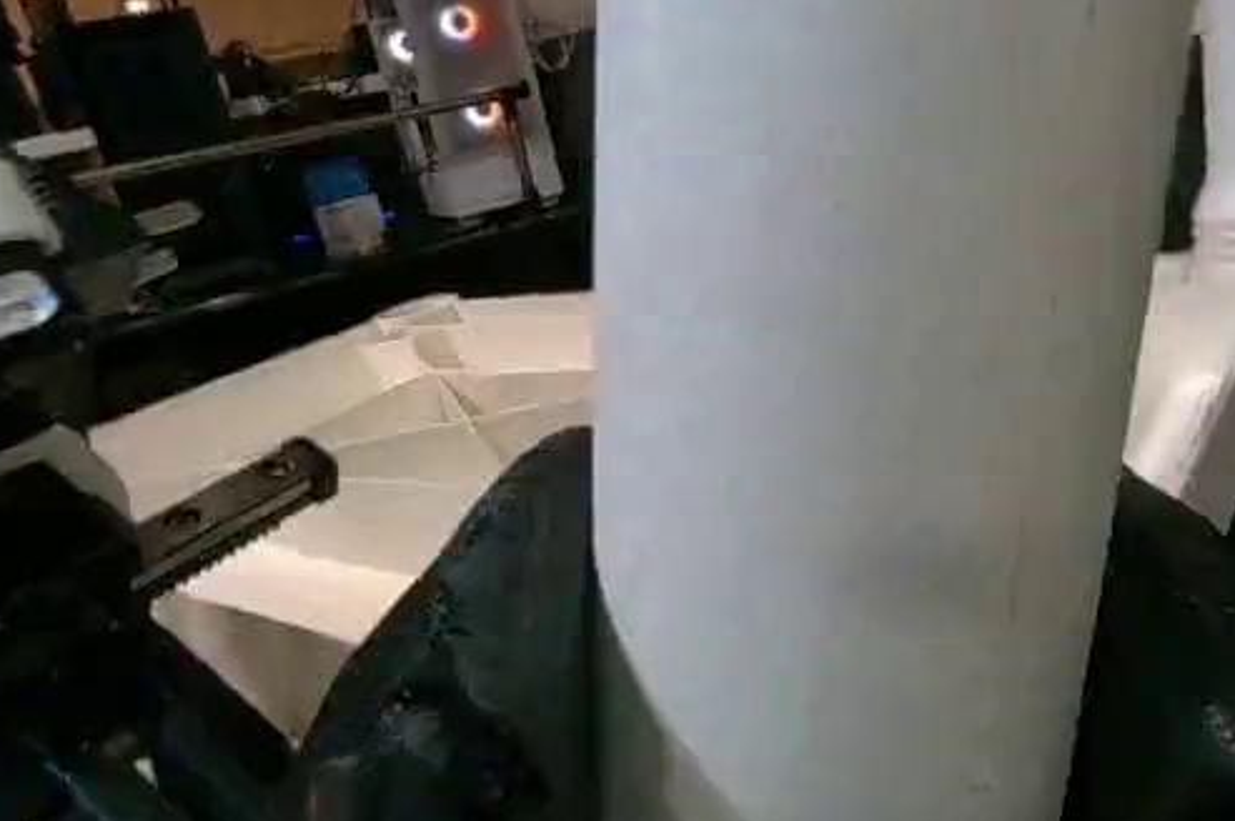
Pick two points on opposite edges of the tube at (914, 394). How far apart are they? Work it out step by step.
True span: about 3.7 cm
Opposite edges: (600, 392), (1129, 397)
Span in pixels = sqrt((1129 - 600)^2 + (397 - 392)^2) = 529 px
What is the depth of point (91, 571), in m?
0.183
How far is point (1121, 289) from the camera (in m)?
0.064
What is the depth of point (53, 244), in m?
0.167
